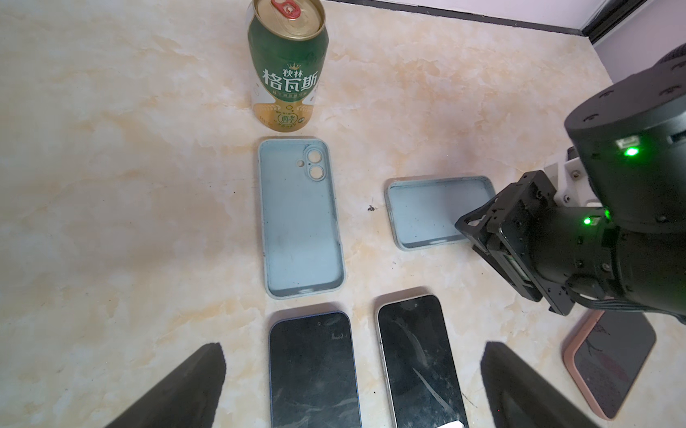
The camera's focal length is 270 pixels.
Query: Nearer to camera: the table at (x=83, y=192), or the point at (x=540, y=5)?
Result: the table at (x=83, y=192)
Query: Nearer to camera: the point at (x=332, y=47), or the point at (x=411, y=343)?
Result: the point at (x=411, y=343)
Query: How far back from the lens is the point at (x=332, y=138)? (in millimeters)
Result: roughly 312 mm
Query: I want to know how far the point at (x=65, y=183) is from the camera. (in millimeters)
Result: roughly 234 mm
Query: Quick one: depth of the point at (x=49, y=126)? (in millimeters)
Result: roughly 243 mm
